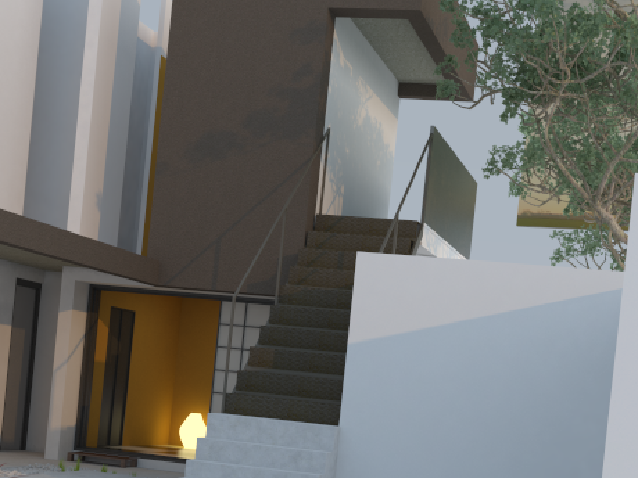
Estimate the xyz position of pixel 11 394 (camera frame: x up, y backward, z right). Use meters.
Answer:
(-1.83, -14.45, -3.62)

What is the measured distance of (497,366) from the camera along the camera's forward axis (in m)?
10.1

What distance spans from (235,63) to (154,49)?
4.46 m

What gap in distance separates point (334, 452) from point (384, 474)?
18.3 inches

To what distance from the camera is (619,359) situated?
5967 millimetres

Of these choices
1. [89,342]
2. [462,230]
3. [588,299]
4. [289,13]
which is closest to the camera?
[588,299]

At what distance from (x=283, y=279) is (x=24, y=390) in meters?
3.86

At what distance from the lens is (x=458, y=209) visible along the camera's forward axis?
15.1m

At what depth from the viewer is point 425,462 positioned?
1017 centimetres

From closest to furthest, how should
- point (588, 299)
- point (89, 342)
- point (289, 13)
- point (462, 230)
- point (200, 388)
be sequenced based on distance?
point (588, 299)
point (289, 13)
point (89, 342)
point (462, 230)
point (200, 388)

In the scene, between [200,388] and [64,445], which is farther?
[200,388]

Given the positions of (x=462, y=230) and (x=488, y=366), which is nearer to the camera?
(x=488, y=366)

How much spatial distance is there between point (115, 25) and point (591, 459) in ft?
26.0

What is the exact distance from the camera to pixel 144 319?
15857 mm

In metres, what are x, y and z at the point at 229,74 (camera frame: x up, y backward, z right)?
(1.72, -13.49, -0.94)

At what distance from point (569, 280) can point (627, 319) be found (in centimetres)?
412

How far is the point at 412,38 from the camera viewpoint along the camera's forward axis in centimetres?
1460

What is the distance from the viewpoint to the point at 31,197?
49.9ft

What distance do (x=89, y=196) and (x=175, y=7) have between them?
7.56 ft

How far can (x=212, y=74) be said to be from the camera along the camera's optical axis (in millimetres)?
13547

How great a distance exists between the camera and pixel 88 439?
14.4 m

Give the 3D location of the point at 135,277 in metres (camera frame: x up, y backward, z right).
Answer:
(-0.41, -12.82, -1.90)
